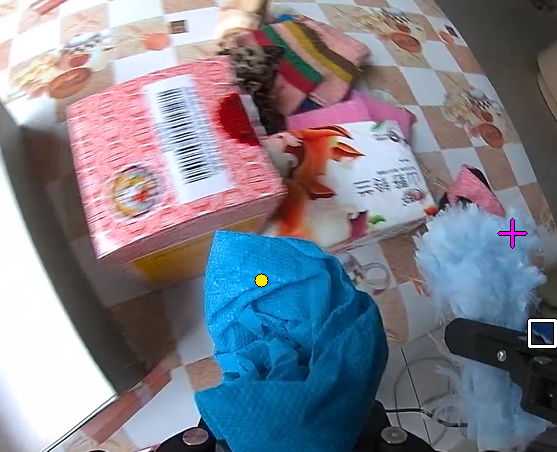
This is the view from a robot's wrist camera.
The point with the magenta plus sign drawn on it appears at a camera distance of 15.2cm.
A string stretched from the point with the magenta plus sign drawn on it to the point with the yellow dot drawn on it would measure 14.5cm.
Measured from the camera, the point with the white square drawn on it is 13.4cm away.
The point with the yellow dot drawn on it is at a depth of 9.3cm.
